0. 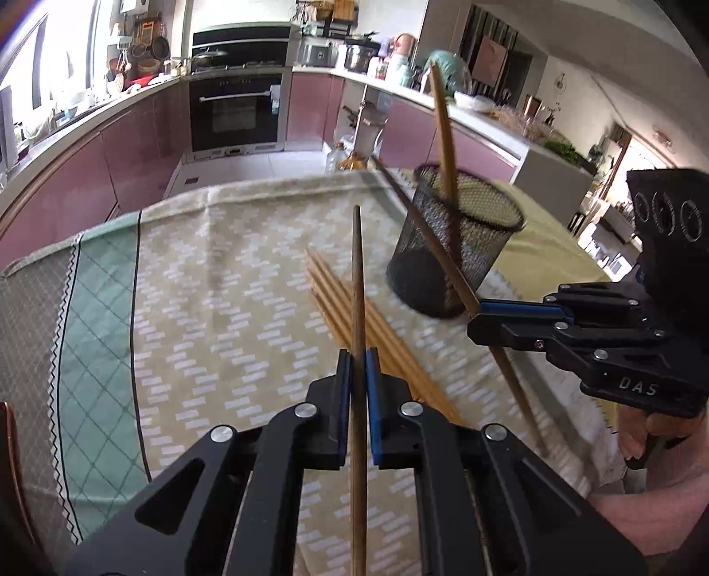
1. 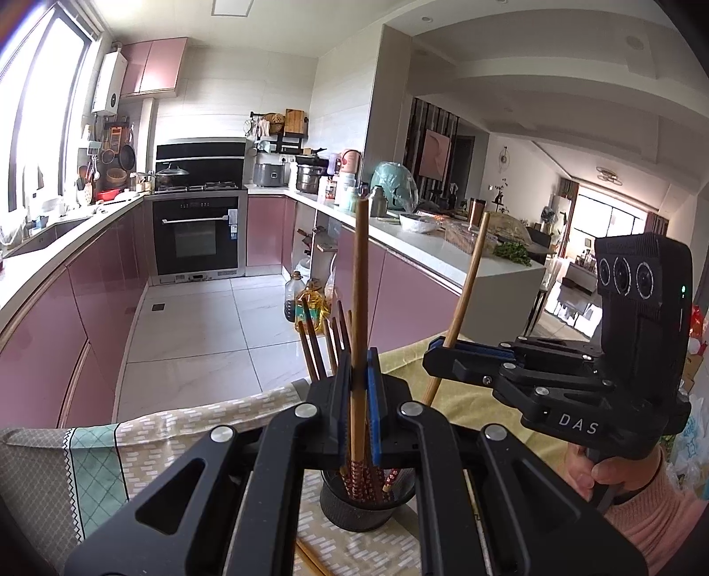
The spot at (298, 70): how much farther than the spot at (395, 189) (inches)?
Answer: Depth difference is 20.4 in.
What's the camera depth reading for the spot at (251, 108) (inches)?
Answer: Close to 84.2 in.
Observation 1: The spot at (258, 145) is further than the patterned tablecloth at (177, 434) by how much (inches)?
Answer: Depth difference is 81.4 in.
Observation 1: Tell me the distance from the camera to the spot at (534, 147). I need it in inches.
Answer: The depth is 167.3 in.
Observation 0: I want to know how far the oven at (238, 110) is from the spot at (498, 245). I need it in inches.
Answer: approx 92.0 in
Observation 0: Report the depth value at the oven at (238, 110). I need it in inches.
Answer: It's about 67.6 in away.
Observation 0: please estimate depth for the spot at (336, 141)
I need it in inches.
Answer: Maybe 76.3 in.
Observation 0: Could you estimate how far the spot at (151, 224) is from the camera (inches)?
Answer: I'd say 8.5 in.
